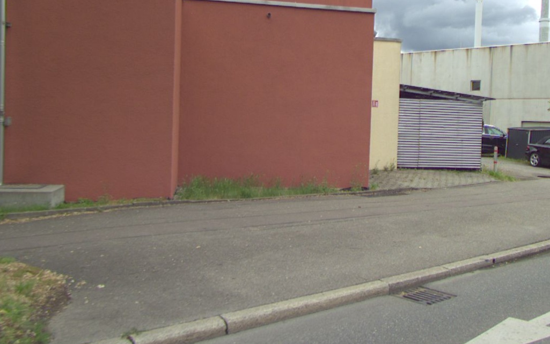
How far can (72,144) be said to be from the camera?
8.92 metres

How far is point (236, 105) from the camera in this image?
38.3 ft

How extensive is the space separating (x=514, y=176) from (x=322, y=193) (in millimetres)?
8076

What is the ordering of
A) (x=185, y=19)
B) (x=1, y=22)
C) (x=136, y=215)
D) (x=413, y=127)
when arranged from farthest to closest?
1. (x=413, y=127)
2. (x=185, y=19)
3. (x=1, y=22)
4. (x=136, y=215)

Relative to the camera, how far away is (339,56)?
1185cm

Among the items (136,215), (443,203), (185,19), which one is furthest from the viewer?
(185,19)

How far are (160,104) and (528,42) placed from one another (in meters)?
33.4

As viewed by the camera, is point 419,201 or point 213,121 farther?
point 213,121

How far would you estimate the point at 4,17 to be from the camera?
8.50 metres

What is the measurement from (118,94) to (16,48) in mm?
1687

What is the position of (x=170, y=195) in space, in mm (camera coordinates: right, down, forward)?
(-1759, 364, 9150)

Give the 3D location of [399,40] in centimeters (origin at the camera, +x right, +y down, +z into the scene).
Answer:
(374, -379, 1558)

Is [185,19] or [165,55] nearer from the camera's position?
[165,55]

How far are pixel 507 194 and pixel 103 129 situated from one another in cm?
893

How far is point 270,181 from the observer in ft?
38.8

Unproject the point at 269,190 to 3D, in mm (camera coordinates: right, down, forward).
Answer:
(-96, 348, 10501)

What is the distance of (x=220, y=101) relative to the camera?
11.6m

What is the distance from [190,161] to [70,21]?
12.9 ft

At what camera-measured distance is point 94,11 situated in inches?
344

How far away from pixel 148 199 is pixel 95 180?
3.30ft

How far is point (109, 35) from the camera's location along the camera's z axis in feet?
28.8

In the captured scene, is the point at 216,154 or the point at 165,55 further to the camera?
the point at 216,154

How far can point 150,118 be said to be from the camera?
9004 mm
